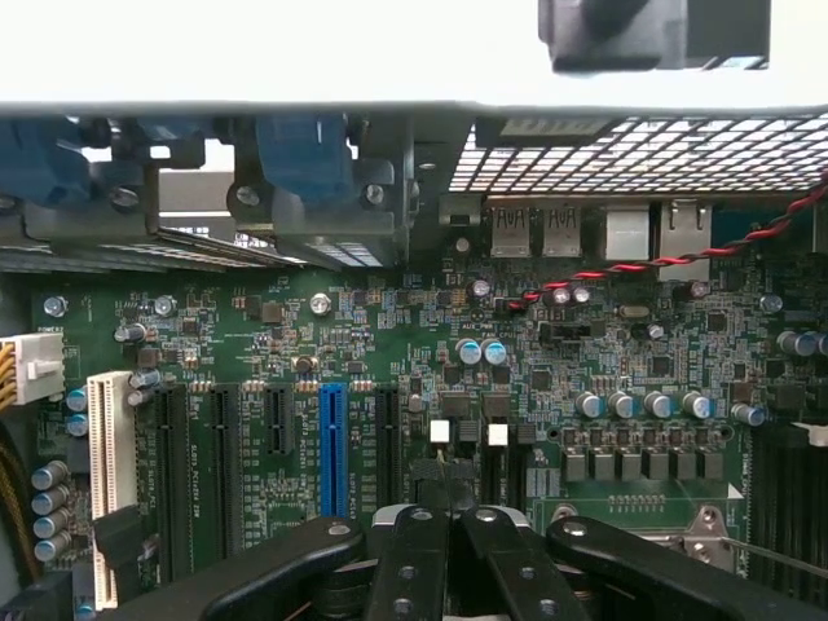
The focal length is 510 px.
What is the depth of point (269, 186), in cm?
8.4
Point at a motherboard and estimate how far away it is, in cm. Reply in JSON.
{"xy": [300, 393], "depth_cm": 19.7}
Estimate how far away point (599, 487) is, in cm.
19.9
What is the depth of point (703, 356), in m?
0.197
